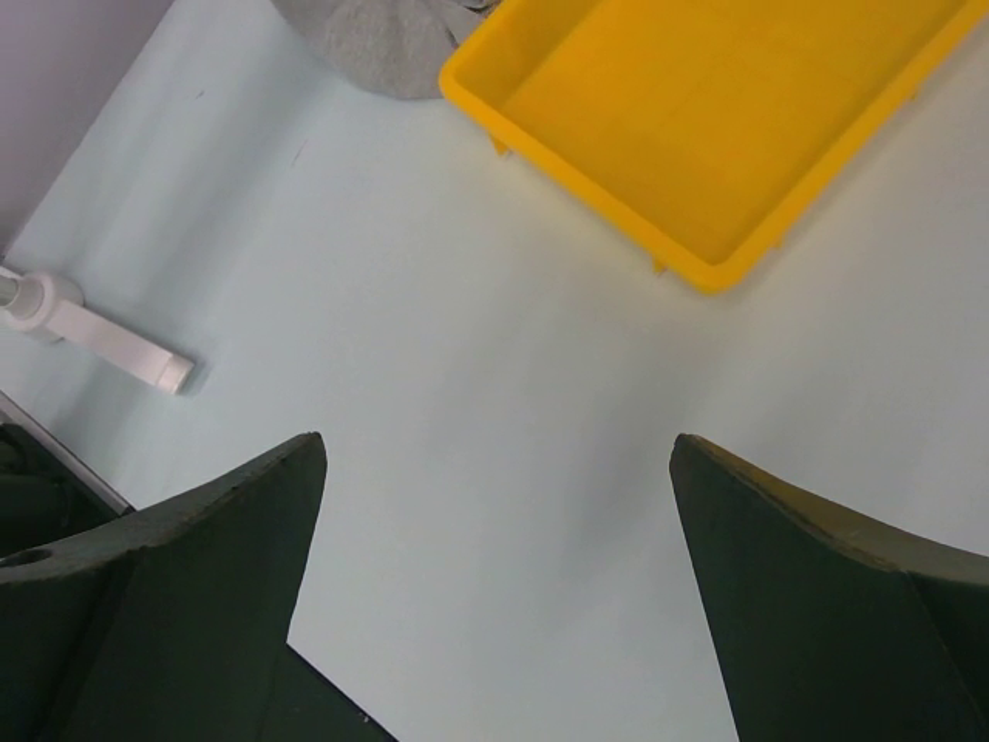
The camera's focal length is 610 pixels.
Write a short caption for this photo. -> A robot gripper hovers open over a pale table with a yellow tray nearby.
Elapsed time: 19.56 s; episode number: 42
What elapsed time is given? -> 19.56 s
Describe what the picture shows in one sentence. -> Two dark gripper fingers reach over a pale surface, with an empty yellow tray at the top right, some grey fabric-like material at the top and a white bar-shaped part at the left.
Relative to the gripper, is the tray at (x=727, y=108) on the left? -> nope
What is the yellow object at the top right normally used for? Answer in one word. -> Holding
